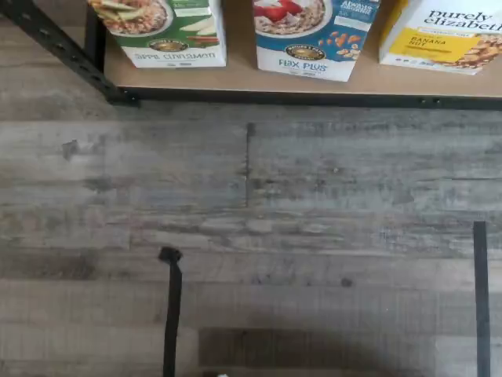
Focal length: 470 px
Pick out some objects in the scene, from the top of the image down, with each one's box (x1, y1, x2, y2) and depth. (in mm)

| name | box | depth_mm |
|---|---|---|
| white and yellow box | [380, 0, 502, 75] | 535 |
| blue cereal box | [253, 0, 380, 82] | 540 |
| green cereal box | [89, 0, 226, 68] | 547 |
| black tape strip | [473, 221, 491, 377] | 708 |

